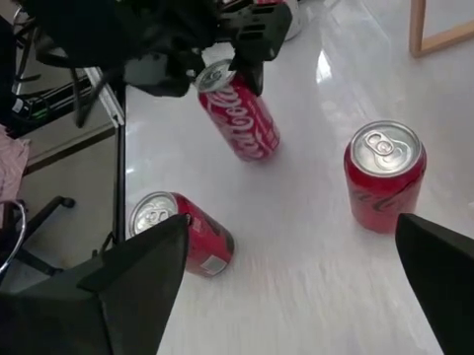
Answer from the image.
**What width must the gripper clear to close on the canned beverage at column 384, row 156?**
Roughly 2.4 inches.

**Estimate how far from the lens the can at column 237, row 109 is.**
Roughly 12.9 inches.

